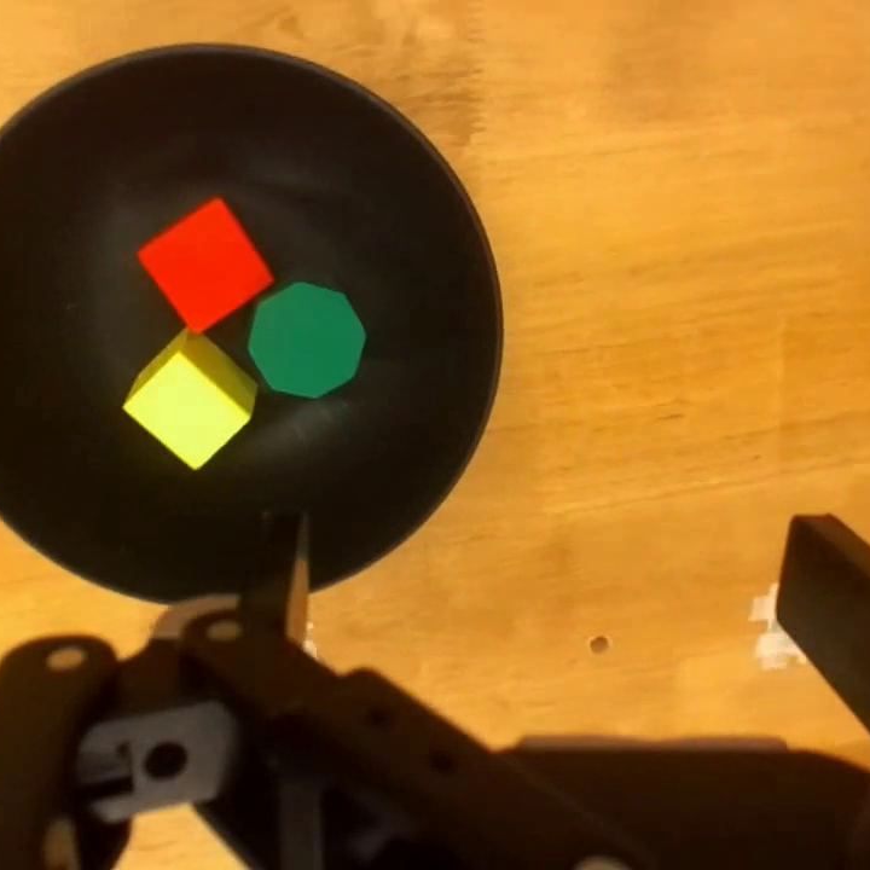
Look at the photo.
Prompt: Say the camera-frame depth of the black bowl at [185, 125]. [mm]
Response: 277 millimetres.

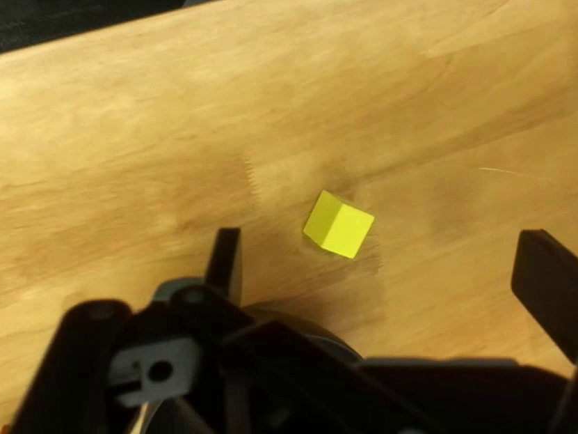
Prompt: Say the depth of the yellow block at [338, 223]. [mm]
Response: 343 millimetres.

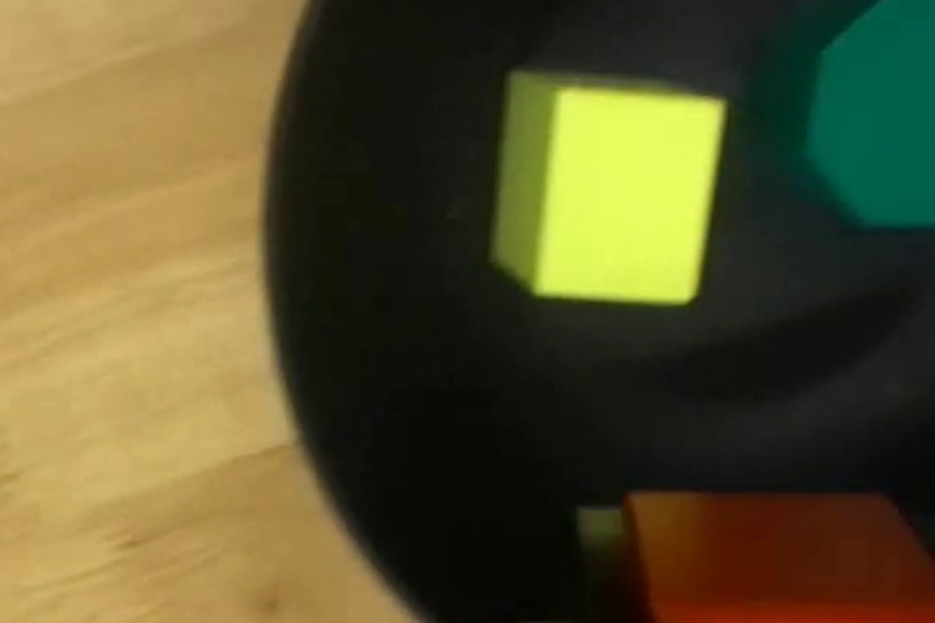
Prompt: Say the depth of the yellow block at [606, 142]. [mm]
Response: 232 millimetres.

